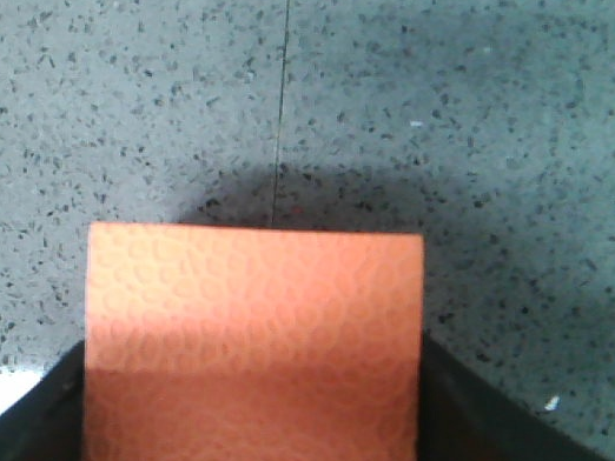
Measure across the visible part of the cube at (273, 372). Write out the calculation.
Actual size: about 5.7 cm
Opposite edges: (85, 367), (418, 377)
Size in pixels = sqrt((418 - 85)^2 + (377 - 367)^2) = 333 px
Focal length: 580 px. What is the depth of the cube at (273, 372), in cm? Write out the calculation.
Depth = focal length * actual size / size in pixels = 580 * 5.7 / 333 = 9.9 cm
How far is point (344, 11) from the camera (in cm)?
17.0
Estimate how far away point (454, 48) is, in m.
0.17
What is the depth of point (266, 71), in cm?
17.0
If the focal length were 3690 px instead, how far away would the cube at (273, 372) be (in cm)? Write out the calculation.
Depth = focal length * actual size / size in pixels = 3690 * 5.7 / 333 = 63.2 cm
